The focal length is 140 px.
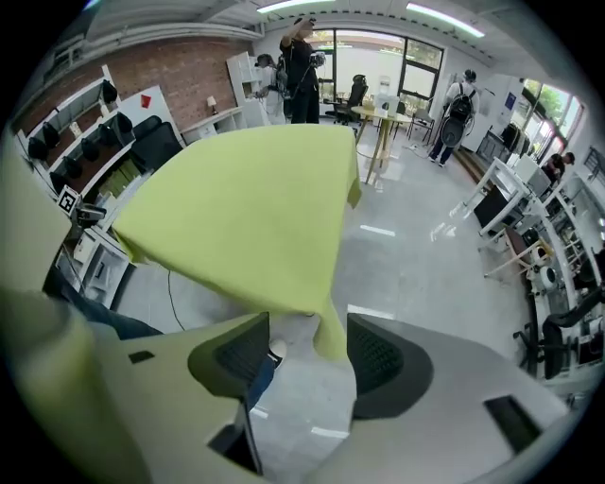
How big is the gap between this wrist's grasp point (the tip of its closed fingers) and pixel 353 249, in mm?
1356

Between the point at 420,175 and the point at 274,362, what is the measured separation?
11.132 ft

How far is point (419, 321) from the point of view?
0.944 meters

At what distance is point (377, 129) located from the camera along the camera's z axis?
347.7 cm

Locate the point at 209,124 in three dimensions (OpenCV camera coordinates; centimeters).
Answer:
(-186.4, -239.6, 208.1)

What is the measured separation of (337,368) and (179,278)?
1800 millimetres

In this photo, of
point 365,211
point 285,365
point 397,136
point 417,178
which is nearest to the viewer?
point 285,365

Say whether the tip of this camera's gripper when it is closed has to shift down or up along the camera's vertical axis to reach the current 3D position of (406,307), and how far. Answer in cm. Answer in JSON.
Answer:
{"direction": "down", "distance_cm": 48.8}

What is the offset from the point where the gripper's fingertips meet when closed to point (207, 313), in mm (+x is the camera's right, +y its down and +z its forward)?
(-859, 573, 994)

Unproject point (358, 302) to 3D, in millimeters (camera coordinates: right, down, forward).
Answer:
(457, 473, 1099)

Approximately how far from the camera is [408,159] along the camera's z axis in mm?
2392

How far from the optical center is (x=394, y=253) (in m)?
1.310

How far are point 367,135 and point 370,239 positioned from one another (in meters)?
3.424

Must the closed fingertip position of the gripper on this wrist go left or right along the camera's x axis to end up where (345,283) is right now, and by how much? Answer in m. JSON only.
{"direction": "right", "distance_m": 0.372}

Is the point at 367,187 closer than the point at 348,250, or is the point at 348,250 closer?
the point at 348,250

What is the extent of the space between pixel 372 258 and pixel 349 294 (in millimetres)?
430

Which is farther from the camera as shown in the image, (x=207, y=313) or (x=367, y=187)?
(x=367, y=187)

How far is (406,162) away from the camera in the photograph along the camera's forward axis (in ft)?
7.628

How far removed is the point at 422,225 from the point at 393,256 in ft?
2.286

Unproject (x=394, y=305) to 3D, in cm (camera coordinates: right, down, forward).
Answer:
(77.1, 51.7, 104.7)

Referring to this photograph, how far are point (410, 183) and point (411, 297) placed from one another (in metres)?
1.858

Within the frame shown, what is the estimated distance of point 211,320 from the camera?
1.062m

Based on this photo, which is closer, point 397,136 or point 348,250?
point 348,250

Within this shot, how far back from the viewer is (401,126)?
3.557m

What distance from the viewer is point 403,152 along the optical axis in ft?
8.406

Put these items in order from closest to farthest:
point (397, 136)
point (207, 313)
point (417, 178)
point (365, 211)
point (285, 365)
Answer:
point (285, 365) < point (207, 313) < point (365, 211) < point (417, 178) < point (397, 136)

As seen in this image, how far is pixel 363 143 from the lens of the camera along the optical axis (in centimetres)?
278.8
